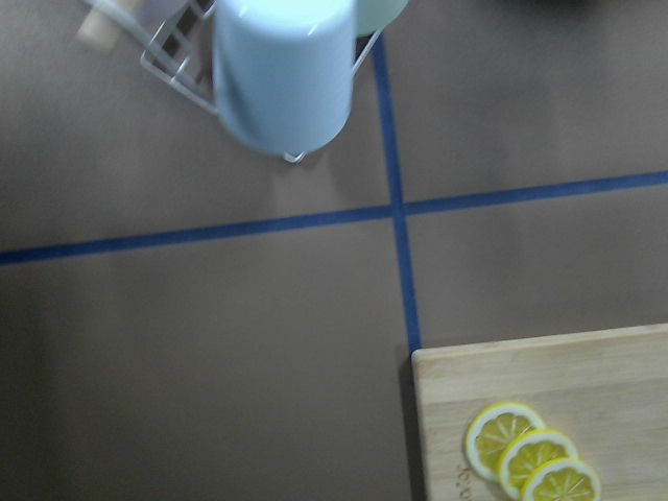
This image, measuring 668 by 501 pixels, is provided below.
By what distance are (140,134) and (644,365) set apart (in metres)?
0.404

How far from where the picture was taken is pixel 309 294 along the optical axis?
36.4 cm

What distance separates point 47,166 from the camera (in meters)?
0.362

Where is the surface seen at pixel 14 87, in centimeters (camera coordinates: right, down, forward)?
(-23.9, -12.4, 35.9)

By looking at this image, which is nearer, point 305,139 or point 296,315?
point 305,139

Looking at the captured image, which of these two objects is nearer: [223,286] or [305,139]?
[305,139]

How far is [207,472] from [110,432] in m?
0.080

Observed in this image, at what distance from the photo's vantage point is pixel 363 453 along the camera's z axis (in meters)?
0.369

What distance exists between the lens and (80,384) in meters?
0.370

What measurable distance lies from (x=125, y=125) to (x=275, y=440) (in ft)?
0.858

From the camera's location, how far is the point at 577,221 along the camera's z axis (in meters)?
0.358

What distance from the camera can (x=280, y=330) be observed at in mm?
366

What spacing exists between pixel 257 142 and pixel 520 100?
207 millimetres

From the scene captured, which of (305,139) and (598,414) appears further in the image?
(598,414)

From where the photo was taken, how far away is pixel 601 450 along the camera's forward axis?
35.3 centimetres

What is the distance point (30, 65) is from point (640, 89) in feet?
1.473

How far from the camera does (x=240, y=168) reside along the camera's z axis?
1.181 ft

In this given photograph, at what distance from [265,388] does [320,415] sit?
0.153 ft

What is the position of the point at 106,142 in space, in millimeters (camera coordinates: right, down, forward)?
(-169, -82, 360)

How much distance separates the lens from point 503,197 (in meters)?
0.358

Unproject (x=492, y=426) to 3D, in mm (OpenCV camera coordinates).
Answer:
(113, 125, 350)
